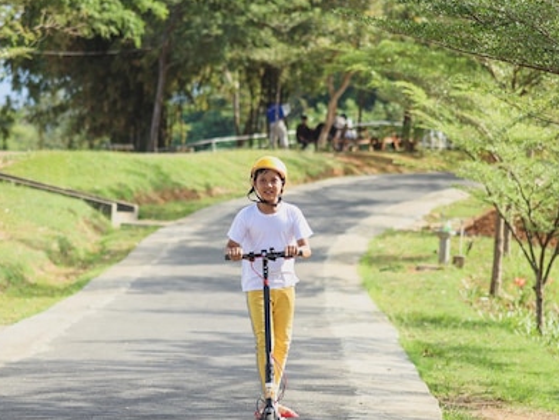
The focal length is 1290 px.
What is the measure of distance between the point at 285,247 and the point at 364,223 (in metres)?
22.8

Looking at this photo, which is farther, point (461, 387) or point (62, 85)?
point (62, 85)

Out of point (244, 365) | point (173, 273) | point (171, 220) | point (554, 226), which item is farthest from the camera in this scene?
point (171, 220)

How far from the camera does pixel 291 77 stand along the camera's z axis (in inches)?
2112

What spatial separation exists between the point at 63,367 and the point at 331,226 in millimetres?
18956

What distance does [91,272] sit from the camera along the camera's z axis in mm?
22670

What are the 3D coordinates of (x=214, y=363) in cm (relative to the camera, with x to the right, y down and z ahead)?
(-65, 153, 1283)

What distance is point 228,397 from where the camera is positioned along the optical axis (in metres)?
10.8

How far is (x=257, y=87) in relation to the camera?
65009 mm

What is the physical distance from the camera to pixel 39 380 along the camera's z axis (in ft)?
37.2

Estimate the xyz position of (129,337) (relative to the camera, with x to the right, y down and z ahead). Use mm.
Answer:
(-1709, 1450, 14602)

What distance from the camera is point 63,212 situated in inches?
1128

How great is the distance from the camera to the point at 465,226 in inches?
1231

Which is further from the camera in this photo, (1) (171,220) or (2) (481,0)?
(1) (171,220)

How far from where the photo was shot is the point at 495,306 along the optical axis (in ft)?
72.3

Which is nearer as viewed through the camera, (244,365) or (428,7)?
(428,7)

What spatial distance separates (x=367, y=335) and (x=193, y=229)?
14.1 meters

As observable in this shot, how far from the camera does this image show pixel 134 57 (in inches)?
1856

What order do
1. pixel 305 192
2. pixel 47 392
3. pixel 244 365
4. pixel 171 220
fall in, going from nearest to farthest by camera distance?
1. pixel 47 392
2. pixel 244 365
3. pixel 171 220
4. pixel 305 192

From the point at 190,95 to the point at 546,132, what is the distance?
37909mm

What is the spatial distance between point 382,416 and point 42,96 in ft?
140

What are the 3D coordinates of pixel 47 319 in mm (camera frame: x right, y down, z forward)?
(-2912, 1371, 16113)

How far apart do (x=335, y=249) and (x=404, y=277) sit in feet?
13.0
